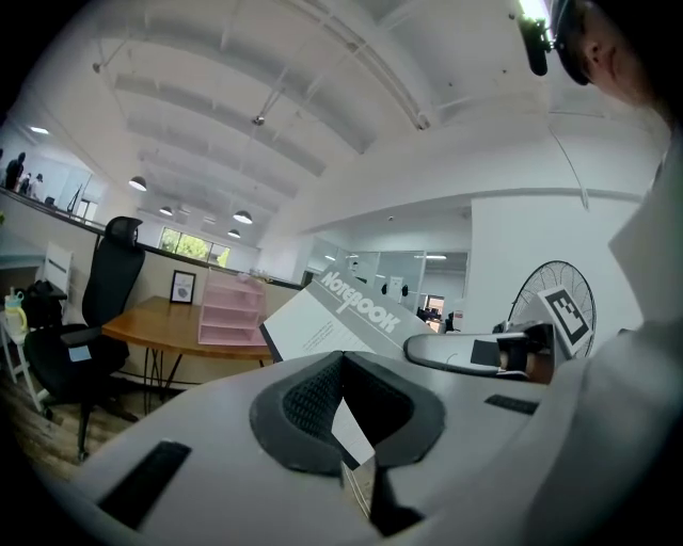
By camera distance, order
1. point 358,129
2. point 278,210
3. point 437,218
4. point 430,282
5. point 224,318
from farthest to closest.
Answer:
point 278,210, point 430,282, point 437,218, point 358,129, point 224,318

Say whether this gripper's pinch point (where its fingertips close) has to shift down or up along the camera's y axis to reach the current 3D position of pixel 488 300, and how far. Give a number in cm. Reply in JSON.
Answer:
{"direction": "down", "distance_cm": 16.5}

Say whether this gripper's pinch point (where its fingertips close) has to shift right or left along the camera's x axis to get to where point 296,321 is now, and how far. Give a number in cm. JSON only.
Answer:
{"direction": "left", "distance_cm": 6.2}

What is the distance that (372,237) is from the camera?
168.57 inches

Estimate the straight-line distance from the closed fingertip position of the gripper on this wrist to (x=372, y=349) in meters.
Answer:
0.04

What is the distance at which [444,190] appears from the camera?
134.2cm

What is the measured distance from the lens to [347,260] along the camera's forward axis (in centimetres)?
481.1

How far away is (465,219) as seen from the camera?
2.71 m

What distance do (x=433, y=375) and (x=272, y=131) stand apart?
3.92m

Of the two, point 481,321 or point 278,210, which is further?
point 278,210

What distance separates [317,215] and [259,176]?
7.589 ft

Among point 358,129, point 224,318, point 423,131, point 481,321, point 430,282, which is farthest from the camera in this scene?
point 430,282

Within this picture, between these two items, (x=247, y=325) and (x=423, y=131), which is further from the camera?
(x=423, y=131)

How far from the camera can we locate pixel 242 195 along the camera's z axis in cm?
437.6

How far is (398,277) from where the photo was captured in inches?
141.34

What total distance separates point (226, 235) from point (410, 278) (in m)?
6.16

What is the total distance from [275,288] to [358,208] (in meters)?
1.65

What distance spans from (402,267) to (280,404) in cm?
381.5

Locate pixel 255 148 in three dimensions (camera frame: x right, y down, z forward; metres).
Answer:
(-1.904, -2.735, 2.784)

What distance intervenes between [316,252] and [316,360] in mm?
4444

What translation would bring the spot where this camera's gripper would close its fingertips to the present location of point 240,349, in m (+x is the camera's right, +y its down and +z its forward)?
(-0.424, 0.263, 0.452)

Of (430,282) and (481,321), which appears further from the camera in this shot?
(430,282)

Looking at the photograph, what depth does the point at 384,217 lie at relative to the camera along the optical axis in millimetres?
2098

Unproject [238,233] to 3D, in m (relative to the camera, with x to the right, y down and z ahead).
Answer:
(-3.834, -1.467, 5.295)

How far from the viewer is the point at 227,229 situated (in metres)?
5.09

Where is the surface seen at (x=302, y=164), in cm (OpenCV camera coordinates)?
(-88.5, -242.3, 317.1)

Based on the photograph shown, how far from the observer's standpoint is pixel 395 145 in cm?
194.2
